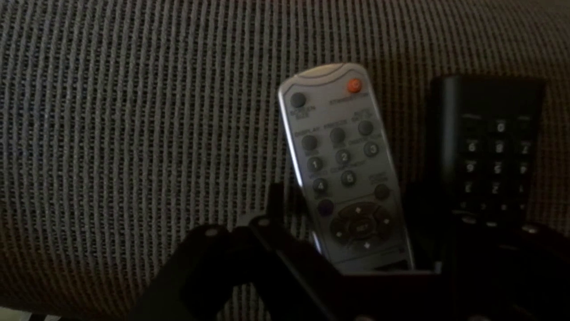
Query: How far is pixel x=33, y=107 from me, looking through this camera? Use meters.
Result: 0.168 m
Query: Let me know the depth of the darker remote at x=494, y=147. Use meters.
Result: 0.155 m
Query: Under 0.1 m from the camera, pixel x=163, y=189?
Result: no
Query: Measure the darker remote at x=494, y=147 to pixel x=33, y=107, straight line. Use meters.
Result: 0.230 m
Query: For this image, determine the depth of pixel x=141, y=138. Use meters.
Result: 0.171 m
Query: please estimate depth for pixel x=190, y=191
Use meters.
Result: 0.176 m
